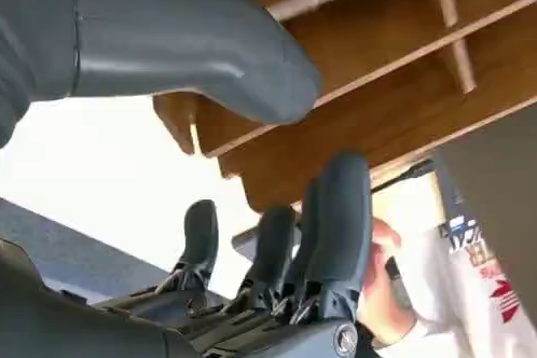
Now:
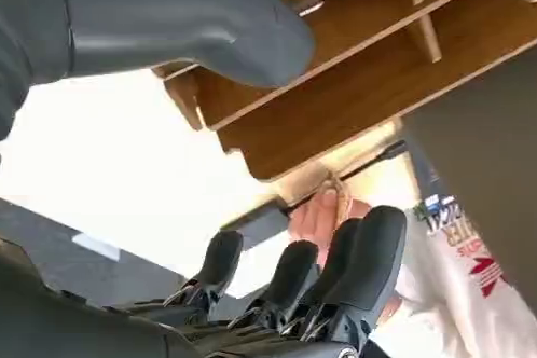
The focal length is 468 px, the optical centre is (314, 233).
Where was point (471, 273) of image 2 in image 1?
[492, 296]
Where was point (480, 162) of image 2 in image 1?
[511, 192]
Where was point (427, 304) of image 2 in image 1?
[444, 325]
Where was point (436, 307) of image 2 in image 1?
[453, 329]
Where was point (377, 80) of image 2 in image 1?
[400, 108]
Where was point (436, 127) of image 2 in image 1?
[465, 150]
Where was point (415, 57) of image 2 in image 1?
[445, 85]
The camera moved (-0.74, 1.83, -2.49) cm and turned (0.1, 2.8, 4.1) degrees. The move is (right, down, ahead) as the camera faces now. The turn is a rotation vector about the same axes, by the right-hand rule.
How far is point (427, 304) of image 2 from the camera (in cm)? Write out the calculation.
Match in image 1: (444, 325)
Lens distortion: small
Corrected for the turn = (444, 325) rotated by (-0.1, -2.8, -4.1) degrees = (426, 316)
Disparity in y = 316 - 304 = 12 px
Pixels from centre = 316 - 233 = 83 px
Depth = (focal length × move down - pixels from centre × move ahead) / disparity = (468 × 1.83 - 83 × (-2.49)) / 12 = (856.44 - (-206.67)) / 12 = 1063.11 / 12 = 88.6 cm
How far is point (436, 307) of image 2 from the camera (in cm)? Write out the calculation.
Match in image 1: (453, 329)
Lens distortion: small
Corrected for the turn = (453, 329) rotated by (-0.1, -2.8, -4.1) degrees = (435, 319)
Disparity in y = 319 - 307 = 12 px
Pixels from centre = 319 - 233 = 86 px
Depth = (focal length × move down - pixels from centre × move ahead) / disparity = (468 × 1.83 - 86 × (-2.49)) / 12 = (856.44 - (-214.14)) / 12 = 1070.58 / 12 = 89.2 cm
